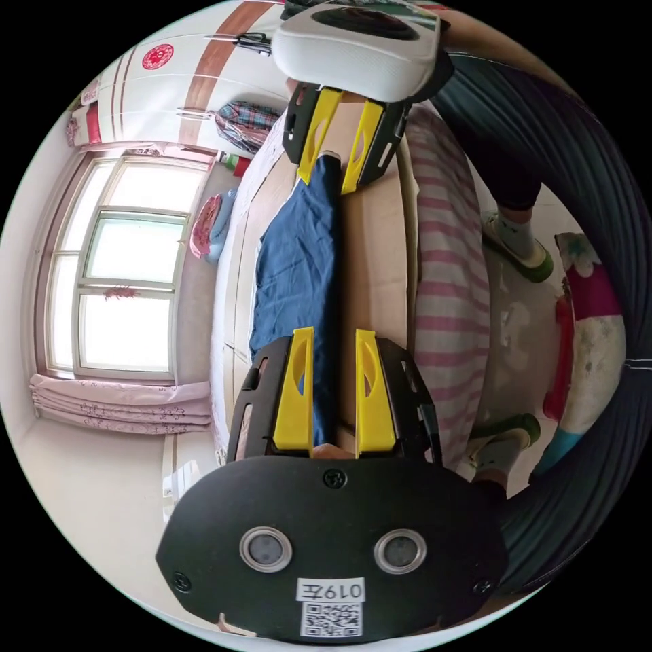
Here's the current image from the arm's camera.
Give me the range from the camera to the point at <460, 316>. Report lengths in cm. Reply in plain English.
The point at <460, 316> sits 24.4 cm from the camera.

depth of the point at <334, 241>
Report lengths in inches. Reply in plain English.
The point at <334, 241> is at a depth of 11.4 in.

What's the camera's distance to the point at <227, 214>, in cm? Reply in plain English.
The depth of the point at <227, 214> is 208.7 cm.

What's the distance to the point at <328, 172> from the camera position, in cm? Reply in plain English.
Relative to the camera, the point at <328, 172> sits at a depth of 27.6 cm.

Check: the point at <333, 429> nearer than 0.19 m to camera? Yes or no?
No

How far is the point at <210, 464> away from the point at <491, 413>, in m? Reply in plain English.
The distance from the point at <210, 464> to the point at <491, 413> is 3.022 m.

